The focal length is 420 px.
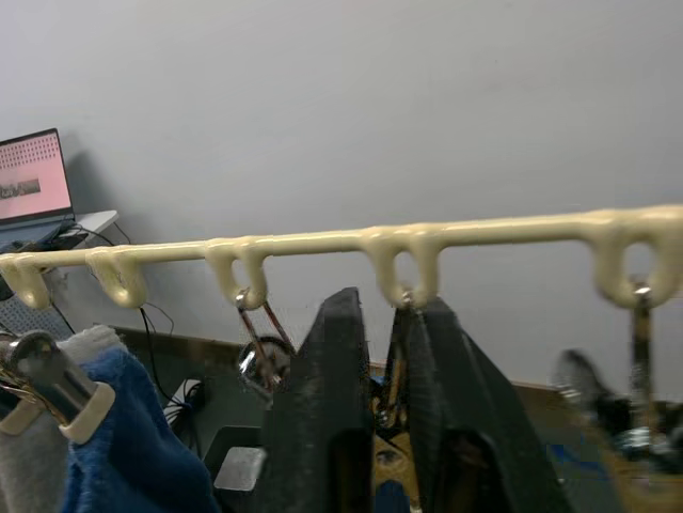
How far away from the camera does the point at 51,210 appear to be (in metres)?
1.021

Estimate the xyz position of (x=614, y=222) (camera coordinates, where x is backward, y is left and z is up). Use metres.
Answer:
(-0.078, -0.051, 0.006)

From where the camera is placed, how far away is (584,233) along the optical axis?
79mm

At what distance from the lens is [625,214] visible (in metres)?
0.079

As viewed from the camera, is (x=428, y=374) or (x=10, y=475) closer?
(x=428, y=374)

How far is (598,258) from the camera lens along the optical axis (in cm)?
8.0

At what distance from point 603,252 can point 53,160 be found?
1.217 meters

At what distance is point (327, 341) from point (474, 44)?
717 millimetres

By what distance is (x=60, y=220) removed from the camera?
1.019m

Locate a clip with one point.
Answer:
[398, 352]

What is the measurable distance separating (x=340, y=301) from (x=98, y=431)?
0.145 m

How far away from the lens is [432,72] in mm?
704

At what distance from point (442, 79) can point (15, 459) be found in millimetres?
725

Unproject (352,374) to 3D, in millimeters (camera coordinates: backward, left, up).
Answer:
(-67, -2, -19)

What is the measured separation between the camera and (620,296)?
82 millimetres

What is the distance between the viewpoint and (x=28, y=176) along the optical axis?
1.023 metres
